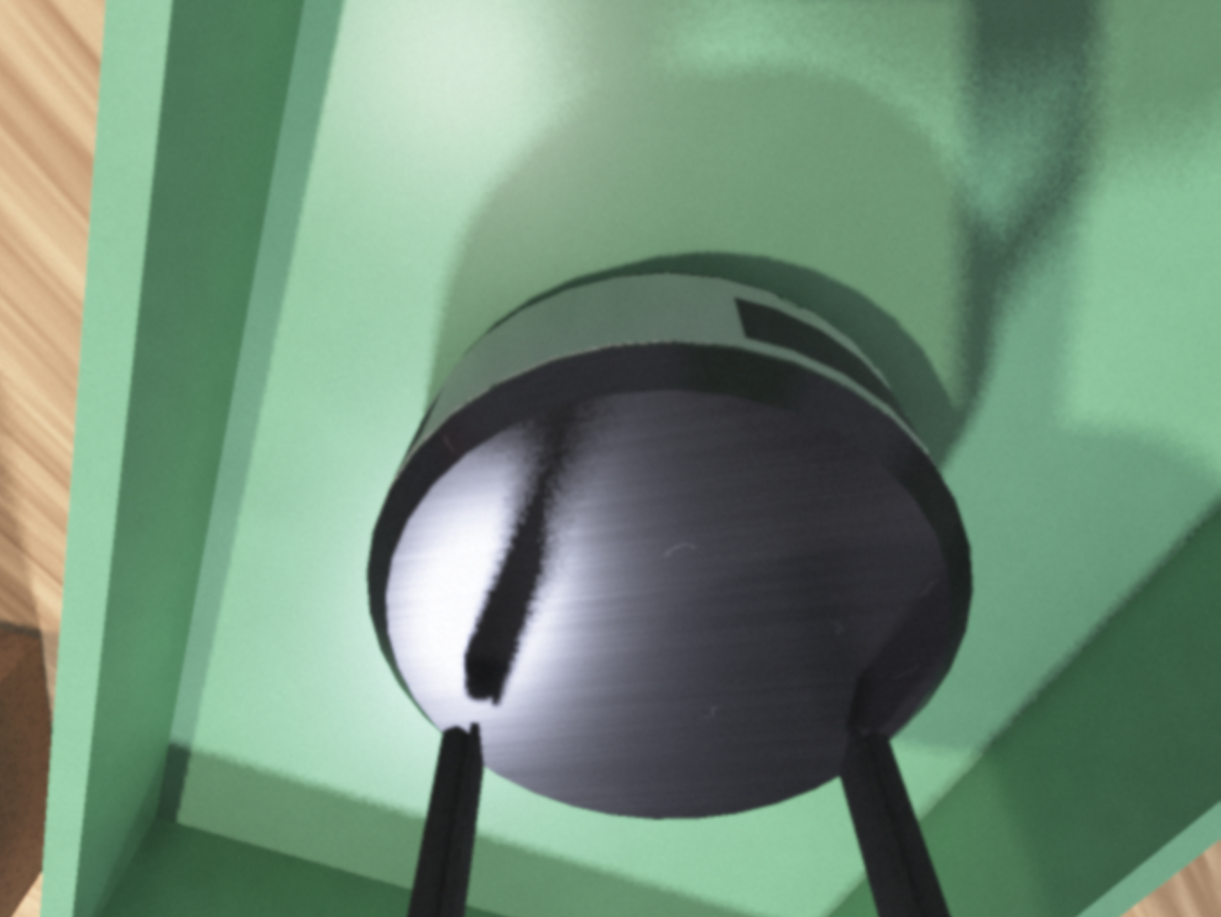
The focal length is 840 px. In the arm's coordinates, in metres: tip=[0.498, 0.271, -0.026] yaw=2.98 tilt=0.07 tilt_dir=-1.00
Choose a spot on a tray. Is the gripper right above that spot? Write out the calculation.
Tray: at (525, 174)
Spot straight below the gripper: (661, 716)
Gap right in the picture ≈ -0.023 m
Gap up in the picture ≈ 0.070 m
Picture right, in the arm's axes = (cos(yaw), sin(yaw)) = (cos(2.98), sin(2.98)) = (-0.987, 0.161)
Picture up, in the arm's axes = (-sin(yaw), cos(yaw)) = (-0.161, -0.987)
Move = gap right * picture right + gap up * picture up = -0.023 * (-0.987, 0.161) + 0.070 * (-0.161, -0.987) = (0.011, -0.073) m
Target = tip + move = (0.498, 0.271) + (0.011, -0.073) = (0.509, 0.198) m
Distance to move = sqrt(0.011^2 + (-0.073)^2) = 0.074 m
Lined up (within 0.02 m)? 0.074 >= 0.02, so no
